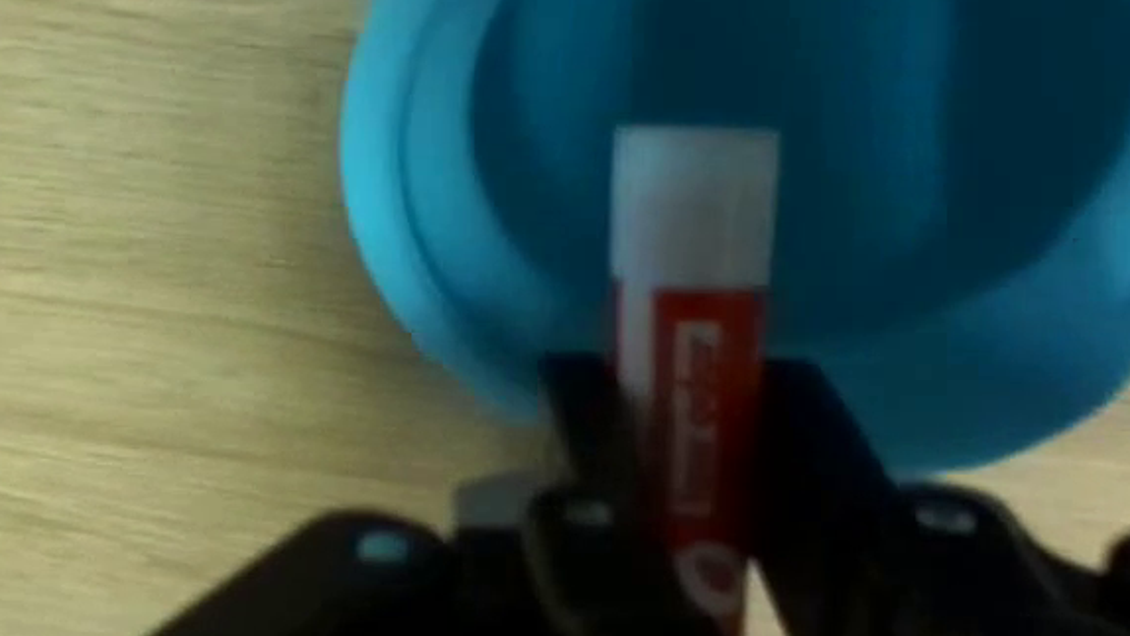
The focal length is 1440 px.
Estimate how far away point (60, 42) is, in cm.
24.3
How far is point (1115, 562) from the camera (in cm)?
12.3
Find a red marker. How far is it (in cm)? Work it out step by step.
Location: (690, 251)
Endpoints: (618, 380), (761, 388)
Size in the image = sqrt((761 - 618)^2 + (388 - 380)^2) = 143 px
True size ≈ 1.6 cm
Distance from the camera = focal length * true size / size in the image = 1440 * 1.6 / 143 = 16.1 cm
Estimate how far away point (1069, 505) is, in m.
0.302
